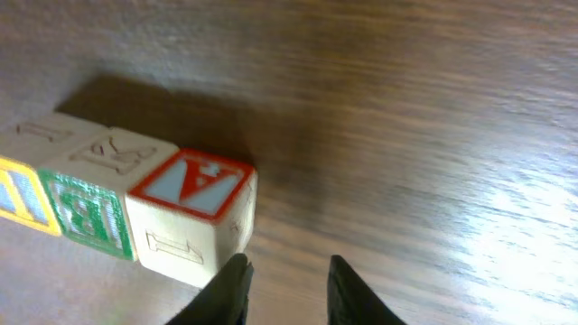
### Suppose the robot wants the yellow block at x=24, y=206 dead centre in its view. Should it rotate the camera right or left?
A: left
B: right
A

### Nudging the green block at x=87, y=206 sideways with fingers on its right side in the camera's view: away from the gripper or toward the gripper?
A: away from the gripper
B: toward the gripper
A

